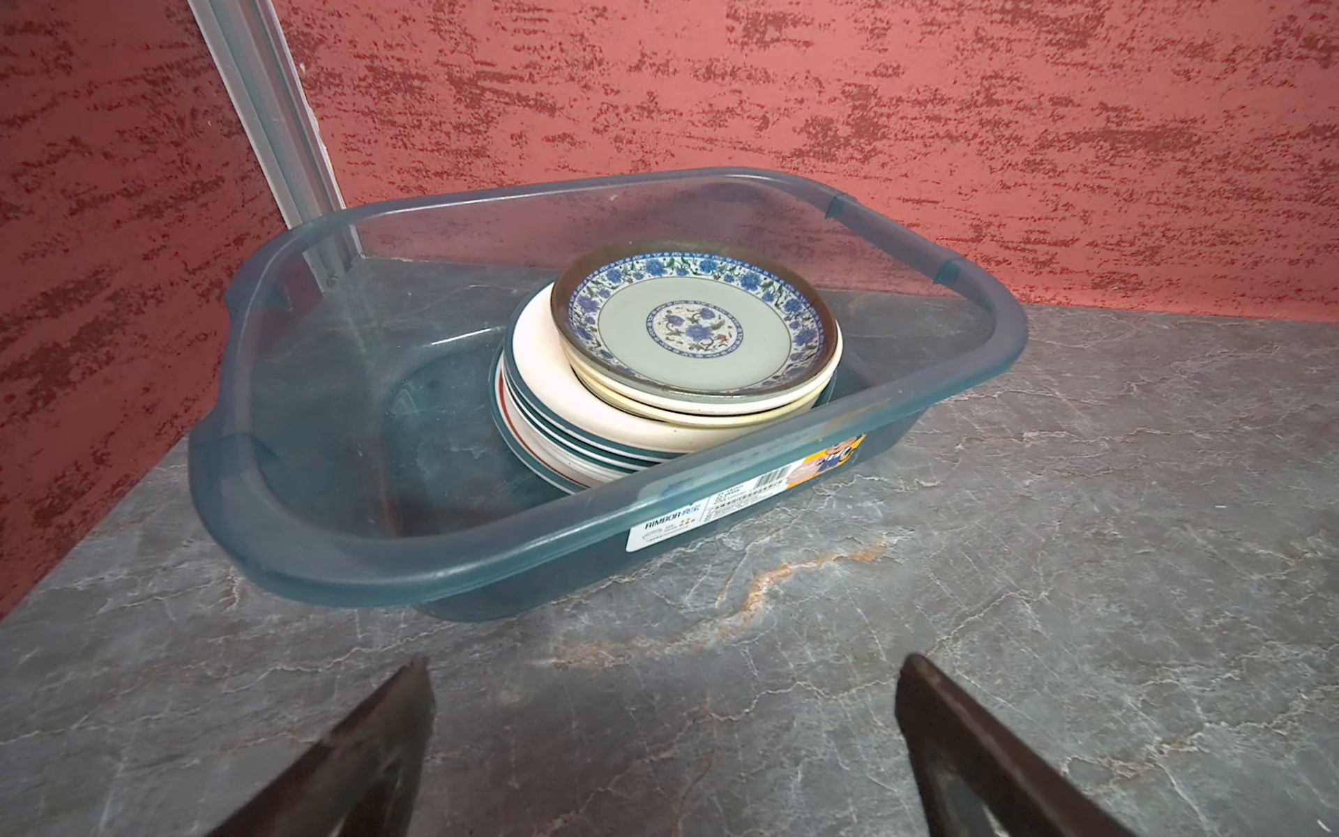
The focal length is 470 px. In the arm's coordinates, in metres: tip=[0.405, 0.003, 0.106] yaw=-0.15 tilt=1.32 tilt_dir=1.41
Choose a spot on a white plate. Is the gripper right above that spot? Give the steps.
White plate: at (537, 344)
Spot straight below the gripper: (641, 811)
Error right in the picture ≈ -0.064 m
Error up in the picture ≈ 0.180 m
Picture right, in the arm's axes = (cos(yaw), sin(yaw)) = (cos(-0.15), sin(-0.15)) = (0.989, -0.149)
Picture up, in the arm's axes = (-sin(yaw), cos(yaw)) = (0.149, 0.989)
Move = error right * picture right + error up * picture up = -0.064 * (0.989, -0.149) + 0.180 * (0.149, 0.989) = (-0.036, 0.188) m
New position = tip + move = (0.405, 0.003) + (-0.036, 0.188) = (0.369, 0.191) m
Distance to move = sqrt((-0.036)^2 + 0.188^2) = 0.191 m
Lined up (within 0.02 m)? 0.191 >= 0.02, so no
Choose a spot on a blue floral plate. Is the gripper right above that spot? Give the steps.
Blue floral plate: at (694, 321)
Spot straight below the gripper: (641, 811)
Error right in the picture ≈ 0.022 m
Error up in the picture ≈ 0.195 m
Picture right, in the arm's axes = (cos(yaw), sin(yaw)) = (cos(-0.15), sin(-0.15)) = (0.989, -0.149)
Picture up, in the arm's axes = (-sin(yaw), cos(yaw)) = (0.149, 0.989)
Move = error right * picture right + error up * picture up = 0.022 * (0.989, -0.149) + 0.195 * (0.149, 0.989) = (0.051, 0.190) m
New position = tip + move = (0.405, 0.003) + (0.051, 0.190) = (0.456, 0.193) m
Distance to move = sqrt(0.051^2 + 0.190^2) = 0.197 m
Lined up (within 0.02 m)? 0.197 >= 0.02, so no
